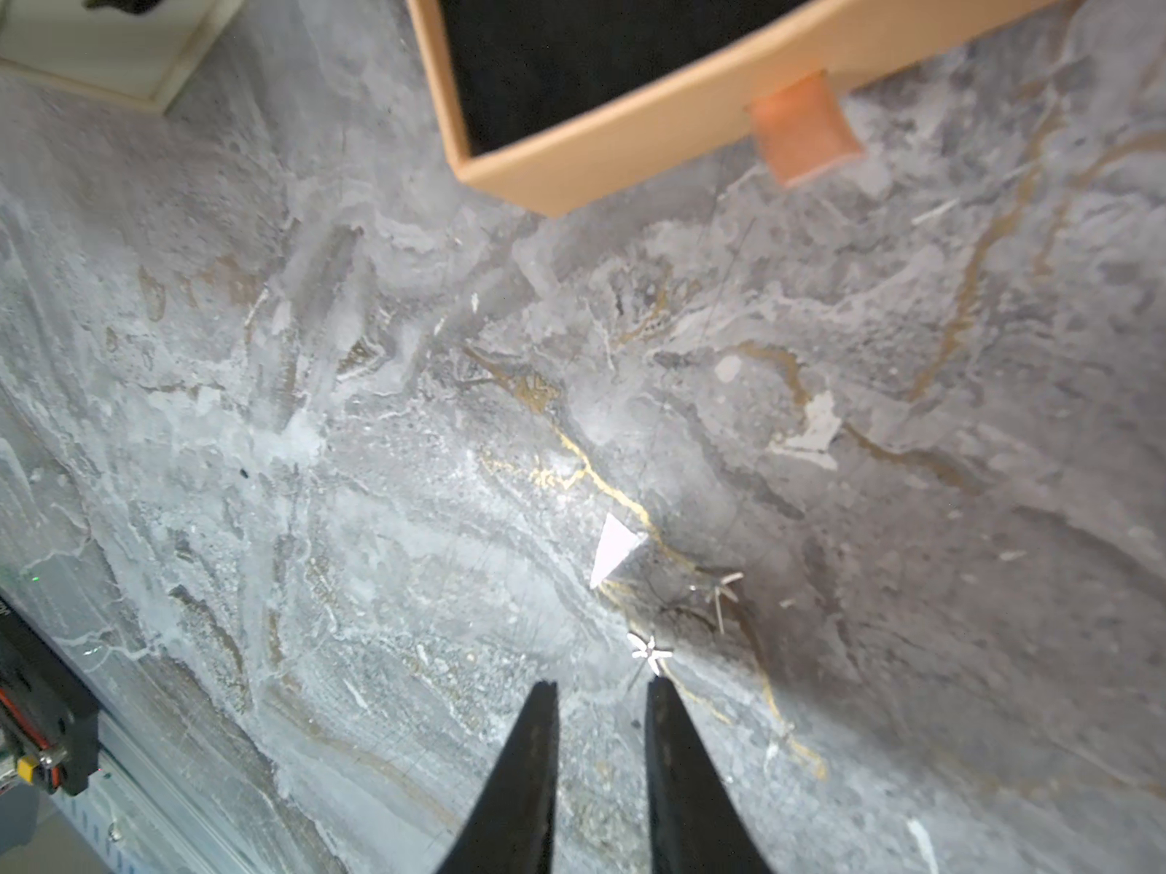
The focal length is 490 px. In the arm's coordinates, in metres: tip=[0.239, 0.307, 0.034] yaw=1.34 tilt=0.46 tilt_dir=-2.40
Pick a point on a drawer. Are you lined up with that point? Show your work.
Drawer: pixel (846, 41)
Spot straight below the gripper: (645, 643)
Gap right in the picture: about 0.031 m
Gap up in the picture: about 0.100 m
Picture right, in the arm's axes = (cos(yaw), sin(yaw)) = (cos(1.34), sin(1.34)) = (0.229, 0.973)
Picture up, in the arm's axes = (-sin(yaw), cos(yaw)) = (-0.973, 0.229)
Move = gap right * picture right + gap up * picture up = 0.031 * (0.229, 0.973) + 0.100 * (-0.973, 0.229) = (-0.090, 0.053) m
New position = tip + move = (0.239, 0.307) + (-0.090, 0.053) = (0.149, 0.360) m
Distance to move = sqrt((-0.090)^2 + 0.053^2) = 0.104 m
Lined up (within 0.02 m)? 0.104 >= 0.02, so no
